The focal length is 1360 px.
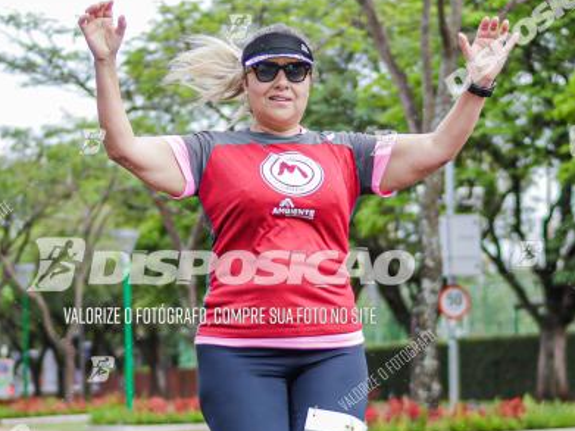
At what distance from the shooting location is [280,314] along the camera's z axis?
400cm

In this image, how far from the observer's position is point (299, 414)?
4.06m

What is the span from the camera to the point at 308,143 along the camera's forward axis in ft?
13.8

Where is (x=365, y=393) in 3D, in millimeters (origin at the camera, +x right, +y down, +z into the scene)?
(235, 536, 4093)

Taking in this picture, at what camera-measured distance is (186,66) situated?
440cm

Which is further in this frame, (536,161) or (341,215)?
(536,161)

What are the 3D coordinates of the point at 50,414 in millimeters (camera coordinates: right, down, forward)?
(-5738, 4806, 32655)

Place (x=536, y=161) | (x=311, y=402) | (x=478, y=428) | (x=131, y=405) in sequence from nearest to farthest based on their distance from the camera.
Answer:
(x=311, y=402) < (x=478, y=428) < (x=131, y=405) < (x=536, y=161)

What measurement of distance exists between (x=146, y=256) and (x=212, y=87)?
38637 mm

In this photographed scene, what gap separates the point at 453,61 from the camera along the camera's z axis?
2030 cm

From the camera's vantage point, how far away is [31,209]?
38.5 m

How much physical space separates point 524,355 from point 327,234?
1566 inches

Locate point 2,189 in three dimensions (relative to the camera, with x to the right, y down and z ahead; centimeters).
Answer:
(-766, -71, 3644)

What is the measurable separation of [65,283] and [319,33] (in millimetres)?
22292

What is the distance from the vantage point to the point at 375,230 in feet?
114

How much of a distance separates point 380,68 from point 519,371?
1273 centimetres

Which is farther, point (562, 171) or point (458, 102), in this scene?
point (562, 171)

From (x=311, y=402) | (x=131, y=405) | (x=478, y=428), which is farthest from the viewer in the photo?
(x=131, y=405)

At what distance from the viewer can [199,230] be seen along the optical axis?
109ft

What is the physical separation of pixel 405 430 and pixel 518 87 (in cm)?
1577

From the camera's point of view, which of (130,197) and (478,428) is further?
(130,197)

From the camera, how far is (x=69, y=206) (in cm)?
4246

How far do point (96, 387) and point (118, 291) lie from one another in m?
13.6
